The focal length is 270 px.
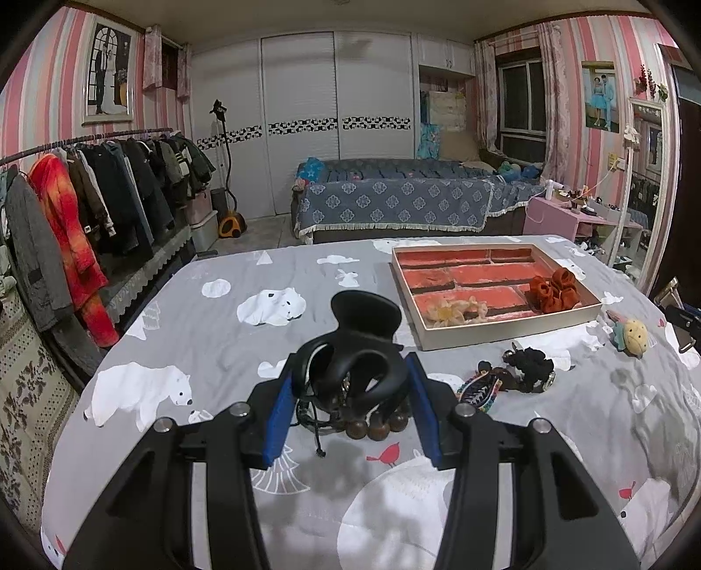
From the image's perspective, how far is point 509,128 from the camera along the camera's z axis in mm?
2626

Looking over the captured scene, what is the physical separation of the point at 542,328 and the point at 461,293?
0.15 metres

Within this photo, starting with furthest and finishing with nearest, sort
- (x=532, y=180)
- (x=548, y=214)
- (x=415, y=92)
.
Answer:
(x=415, y=92), (x=532, y=180), (x=548, y=214)

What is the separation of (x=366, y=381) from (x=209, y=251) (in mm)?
2873

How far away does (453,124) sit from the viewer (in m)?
3.14

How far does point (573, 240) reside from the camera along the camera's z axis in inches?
52.20

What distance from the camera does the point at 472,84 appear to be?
9.024 ft

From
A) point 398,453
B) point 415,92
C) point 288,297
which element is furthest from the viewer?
point 415,92

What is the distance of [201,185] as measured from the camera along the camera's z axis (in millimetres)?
2104

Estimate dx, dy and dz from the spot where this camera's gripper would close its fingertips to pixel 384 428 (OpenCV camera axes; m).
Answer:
(0.029, 0.088, 0.082)

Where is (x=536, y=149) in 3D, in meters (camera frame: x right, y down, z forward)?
(2.126, -1.585, 2.258)

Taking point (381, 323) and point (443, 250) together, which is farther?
point (443, 250)

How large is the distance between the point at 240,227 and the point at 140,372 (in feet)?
9.74

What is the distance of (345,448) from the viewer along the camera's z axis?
209mm

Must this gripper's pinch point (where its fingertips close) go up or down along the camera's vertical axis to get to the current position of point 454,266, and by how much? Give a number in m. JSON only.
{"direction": "up", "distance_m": 0.075}

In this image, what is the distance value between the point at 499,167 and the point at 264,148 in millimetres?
2958

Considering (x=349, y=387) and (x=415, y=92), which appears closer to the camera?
(x=349, y=387)

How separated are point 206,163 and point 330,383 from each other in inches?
104.94

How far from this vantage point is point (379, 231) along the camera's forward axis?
1.63 meters

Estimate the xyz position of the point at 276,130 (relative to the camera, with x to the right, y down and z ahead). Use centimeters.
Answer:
(-94.2, -197.3, 289.5)

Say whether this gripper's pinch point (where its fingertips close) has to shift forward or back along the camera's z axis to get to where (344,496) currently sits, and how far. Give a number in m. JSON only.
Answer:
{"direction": "forward", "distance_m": 0.038}

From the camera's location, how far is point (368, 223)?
159.8 cm

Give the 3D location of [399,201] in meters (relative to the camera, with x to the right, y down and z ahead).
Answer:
(0.296, -0.524, 1.565)

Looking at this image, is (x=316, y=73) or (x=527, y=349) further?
(x=316, y=73)

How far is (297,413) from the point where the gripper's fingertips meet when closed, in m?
0.14

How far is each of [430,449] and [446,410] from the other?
0.01 metres

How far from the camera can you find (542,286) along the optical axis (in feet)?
1.14
